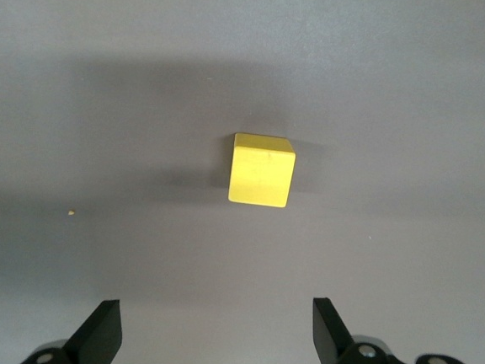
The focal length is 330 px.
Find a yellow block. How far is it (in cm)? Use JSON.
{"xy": [263, 159], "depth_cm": 25.9}
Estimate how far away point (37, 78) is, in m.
0.283
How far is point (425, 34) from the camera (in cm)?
26.5
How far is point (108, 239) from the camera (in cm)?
34.5
